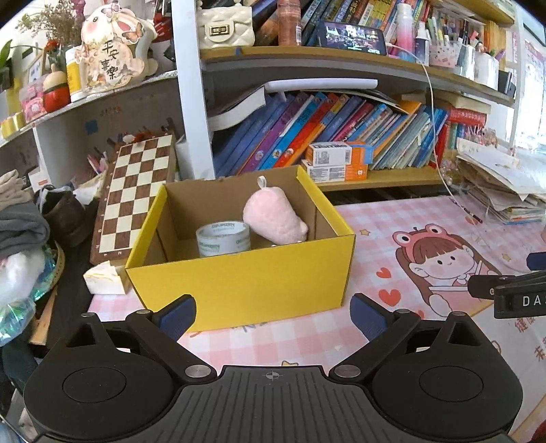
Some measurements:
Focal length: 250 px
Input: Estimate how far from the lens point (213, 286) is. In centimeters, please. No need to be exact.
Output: approximately 25 centimeters
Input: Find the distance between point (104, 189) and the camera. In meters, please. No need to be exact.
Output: approximately 0.41 meters
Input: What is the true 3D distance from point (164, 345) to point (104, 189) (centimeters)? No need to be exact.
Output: approximately 47 centimeters
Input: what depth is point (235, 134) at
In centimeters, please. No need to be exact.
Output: approximately 51 centimeters
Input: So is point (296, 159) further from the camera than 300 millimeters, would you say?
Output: yes
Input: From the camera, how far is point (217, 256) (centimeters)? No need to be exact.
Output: approximately 23 centimeters
